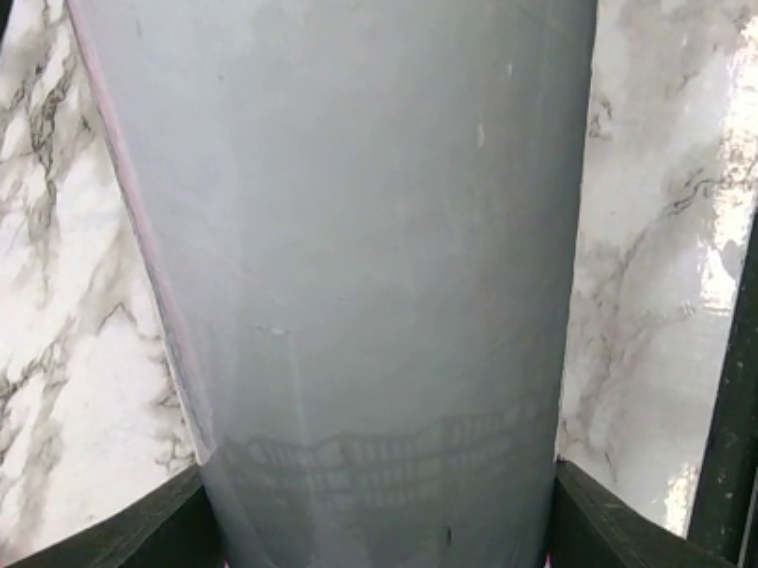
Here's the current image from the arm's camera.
Prompt: The tube at (x=343, y=106) within 20 cm of the fingers' ends?
Response: yes

